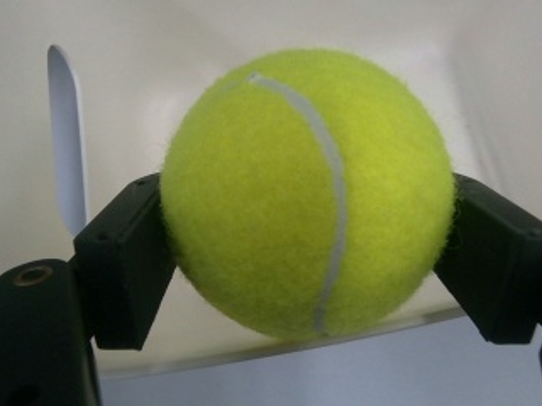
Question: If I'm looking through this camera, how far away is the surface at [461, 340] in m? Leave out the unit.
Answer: 0.225

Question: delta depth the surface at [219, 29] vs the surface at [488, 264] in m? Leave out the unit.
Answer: 0.160

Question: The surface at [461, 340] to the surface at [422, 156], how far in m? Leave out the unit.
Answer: 0.202

